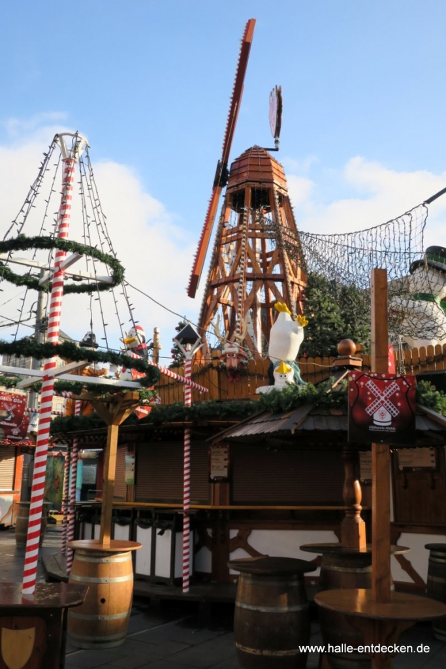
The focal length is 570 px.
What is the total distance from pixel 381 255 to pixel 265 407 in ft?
21.3

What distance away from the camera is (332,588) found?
6.69 meters

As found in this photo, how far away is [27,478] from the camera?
18.9 metres

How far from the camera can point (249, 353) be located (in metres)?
17.2

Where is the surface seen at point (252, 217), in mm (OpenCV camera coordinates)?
(1417, -5620, 27516)

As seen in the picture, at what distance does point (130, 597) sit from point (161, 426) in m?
3.28

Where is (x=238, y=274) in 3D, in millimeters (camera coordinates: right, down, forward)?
(667, -2681, 25328)

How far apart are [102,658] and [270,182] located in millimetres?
23861

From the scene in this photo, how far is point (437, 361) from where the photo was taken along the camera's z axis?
1172cm

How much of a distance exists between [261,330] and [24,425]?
1534 cm

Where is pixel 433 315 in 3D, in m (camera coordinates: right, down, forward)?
(5.93, -0.54, 16.09)

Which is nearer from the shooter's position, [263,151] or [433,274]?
[433,274]

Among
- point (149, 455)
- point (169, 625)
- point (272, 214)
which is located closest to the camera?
point (169, 625)

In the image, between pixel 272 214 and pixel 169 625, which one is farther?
pixel 272 214

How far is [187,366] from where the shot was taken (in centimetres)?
1073

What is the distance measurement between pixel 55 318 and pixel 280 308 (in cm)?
533

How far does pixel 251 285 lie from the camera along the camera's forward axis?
26.6 meters

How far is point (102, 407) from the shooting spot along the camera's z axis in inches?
336

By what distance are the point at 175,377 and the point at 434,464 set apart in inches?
181

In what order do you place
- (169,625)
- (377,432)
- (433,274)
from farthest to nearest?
(433,274), (169,625), (377,432)

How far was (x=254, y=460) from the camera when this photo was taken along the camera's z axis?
415 inches

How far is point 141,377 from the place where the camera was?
30.8 feet
